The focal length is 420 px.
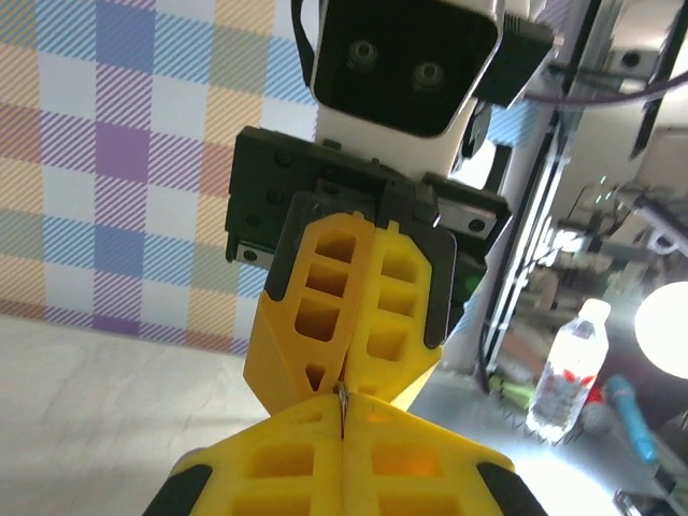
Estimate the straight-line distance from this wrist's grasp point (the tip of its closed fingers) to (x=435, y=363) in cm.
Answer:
3.2

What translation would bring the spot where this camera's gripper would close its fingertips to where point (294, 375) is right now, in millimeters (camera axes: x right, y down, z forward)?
(-11, -8, 6)

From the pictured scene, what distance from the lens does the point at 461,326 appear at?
78.4 cm

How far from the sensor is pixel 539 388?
0.682m

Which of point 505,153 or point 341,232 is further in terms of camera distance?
point 505,153

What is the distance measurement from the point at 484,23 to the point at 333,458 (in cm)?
10.4

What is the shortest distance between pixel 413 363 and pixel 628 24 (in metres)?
0.741

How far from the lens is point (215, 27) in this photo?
2.093 ft

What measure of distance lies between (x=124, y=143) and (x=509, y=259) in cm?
67.8

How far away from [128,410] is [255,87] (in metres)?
0.508

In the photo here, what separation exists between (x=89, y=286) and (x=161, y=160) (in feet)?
0.917

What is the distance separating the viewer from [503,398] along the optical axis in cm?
74.8

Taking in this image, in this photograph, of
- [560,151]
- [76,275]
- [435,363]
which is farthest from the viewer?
[76,275]

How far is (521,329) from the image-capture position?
1.074 meters

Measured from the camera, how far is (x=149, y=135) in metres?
0.690

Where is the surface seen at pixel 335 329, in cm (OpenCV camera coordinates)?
(-0.1, 1.8, 10.7)

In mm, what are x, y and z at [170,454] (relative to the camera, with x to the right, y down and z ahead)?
(-203, 236, 507)

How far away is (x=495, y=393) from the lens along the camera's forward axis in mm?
758

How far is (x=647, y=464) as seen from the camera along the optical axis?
25.43 inches

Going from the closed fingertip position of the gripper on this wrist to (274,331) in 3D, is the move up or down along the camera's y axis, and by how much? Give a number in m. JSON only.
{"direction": "up", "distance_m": 0.018}

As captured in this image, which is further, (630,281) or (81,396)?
(630,281)

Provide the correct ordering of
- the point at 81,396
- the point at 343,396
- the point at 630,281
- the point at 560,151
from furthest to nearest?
the point at 630,281
the point at 560,151
the point at 81,396
the point at 343,396

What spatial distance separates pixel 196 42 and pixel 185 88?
0.071 meters

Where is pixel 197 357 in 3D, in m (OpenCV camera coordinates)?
(-0.235, 0.164, 0.704)

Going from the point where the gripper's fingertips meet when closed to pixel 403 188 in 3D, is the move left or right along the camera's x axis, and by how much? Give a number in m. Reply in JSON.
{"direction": "right", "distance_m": 0.021}

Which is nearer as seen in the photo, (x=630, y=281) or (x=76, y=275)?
(x=76, y=275)

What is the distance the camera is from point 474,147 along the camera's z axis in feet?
0.877
